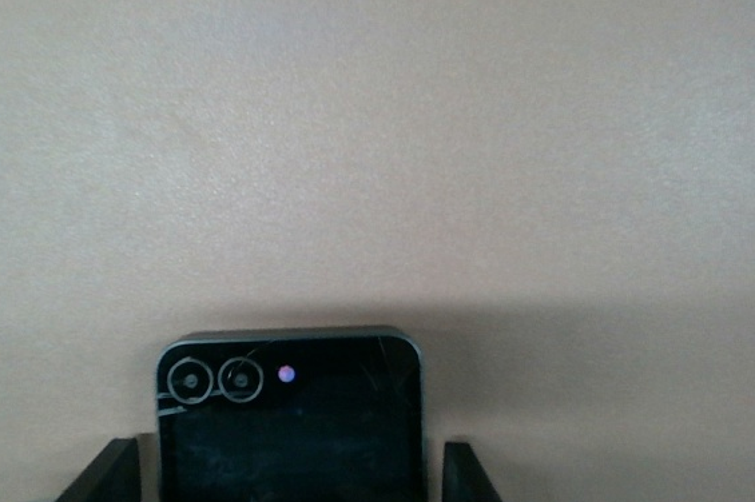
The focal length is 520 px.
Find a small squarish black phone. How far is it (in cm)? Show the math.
Position in the image: (290, 430)
Opposite edges: (160, 464), (423, 454)
Size in pixels = sqrt((423 - 160)**2 + (464 - 454)**2) = 263 px
Real size ~ 6.9 cm
Depth = focal length * real size / size in pixels = 520 * 6.9 / 263 = 13.6 cm
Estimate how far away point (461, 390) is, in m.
0.152
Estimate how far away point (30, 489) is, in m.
0.150
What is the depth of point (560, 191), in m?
0.151
